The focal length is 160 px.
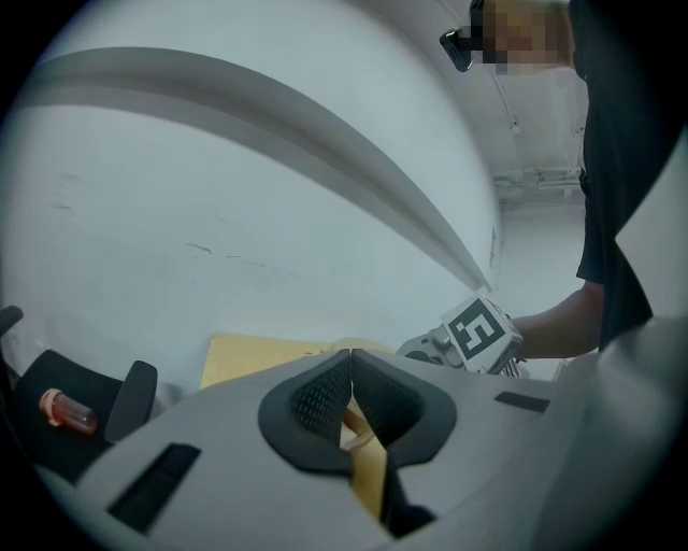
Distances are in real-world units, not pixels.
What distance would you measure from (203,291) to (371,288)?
2.171 feet

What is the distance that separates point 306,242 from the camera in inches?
22.19

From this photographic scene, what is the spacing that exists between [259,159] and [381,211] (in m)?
0.55

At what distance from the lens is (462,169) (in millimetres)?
954

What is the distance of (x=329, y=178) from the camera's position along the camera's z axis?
1.874 ft

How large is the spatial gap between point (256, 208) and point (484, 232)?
2.00 metres

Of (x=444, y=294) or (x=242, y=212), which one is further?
(x=444, y=294)

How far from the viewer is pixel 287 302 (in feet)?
1.81

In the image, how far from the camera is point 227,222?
41.0cm

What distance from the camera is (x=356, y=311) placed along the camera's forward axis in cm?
73.2

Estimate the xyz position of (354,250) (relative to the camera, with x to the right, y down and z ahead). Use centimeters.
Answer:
(3.3, -9.8, 68.1)

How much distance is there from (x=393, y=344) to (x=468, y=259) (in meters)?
1.03

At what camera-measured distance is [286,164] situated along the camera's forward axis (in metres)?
0.48

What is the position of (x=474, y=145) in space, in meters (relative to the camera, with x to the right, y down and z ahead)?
(1.388, -1.382, 1.207)

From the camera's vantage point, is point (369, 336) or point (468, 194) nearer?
point (369, 336)

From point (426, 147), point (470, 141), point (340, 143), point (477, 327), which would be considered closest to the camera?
point (477, 327)

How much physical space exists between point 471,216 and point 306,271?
1343mm

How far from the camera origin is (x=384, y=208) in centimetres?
74.5

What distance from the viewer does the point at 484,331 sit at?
0.14 m

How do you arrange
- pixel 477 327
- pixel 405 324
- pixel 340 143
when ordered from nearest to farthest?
pixel 477 327 < pixel 340 143 < pixel 405 324

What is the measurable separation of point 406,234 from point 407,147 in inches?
17.31

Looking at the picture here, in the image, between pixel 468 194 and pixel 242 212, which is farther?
pixel 468 194

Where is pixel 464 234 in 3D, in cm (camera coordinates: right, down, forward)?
(85.6, -28.3, 100.6)
